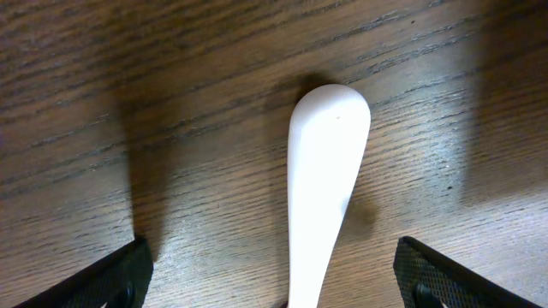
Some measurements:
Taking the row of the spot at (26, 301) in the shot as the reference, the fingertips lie above it.
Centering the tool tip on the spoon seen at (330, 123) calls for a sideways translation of 0.015 m right.
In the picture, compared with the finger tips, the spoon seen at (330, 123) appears higher.
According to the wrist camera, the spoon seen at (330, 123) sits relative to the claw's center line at 0.048 m up.
